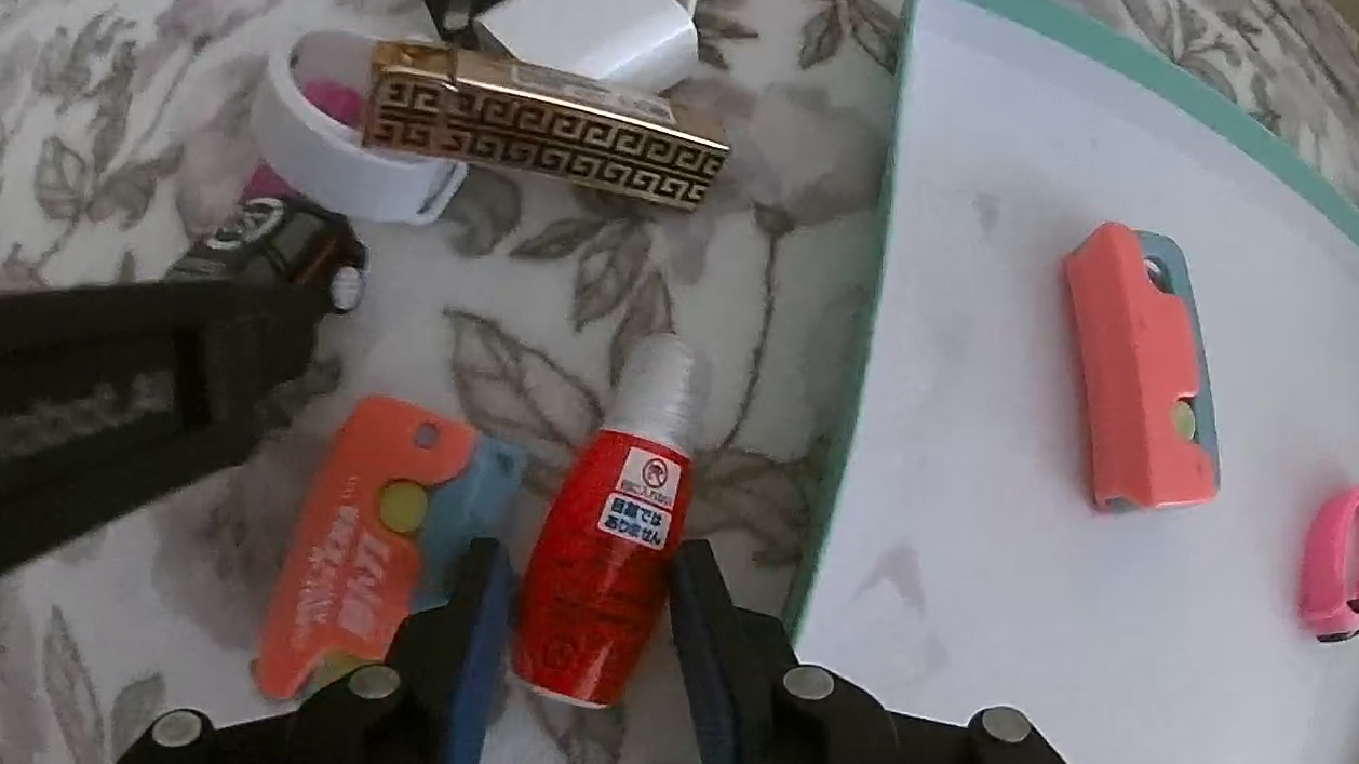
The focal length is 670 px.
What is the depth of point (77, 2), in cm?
21.7
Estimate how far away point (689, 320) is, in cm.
14.8
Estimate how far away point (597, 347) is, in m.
0.148
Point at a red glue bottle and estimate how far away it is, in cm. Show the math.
Pixel: (592, 600)
Edge pixels: (555, 498), (679, 536)
Apparent size = √((679 − 555)² + (536 − 498)²) = 130 px
Actual size ≈ 2.4 cm
Distance from the camera = focal length × actual size ÷ apparent size = 670 × 2.4 ÷ 130 = 12.4 cm
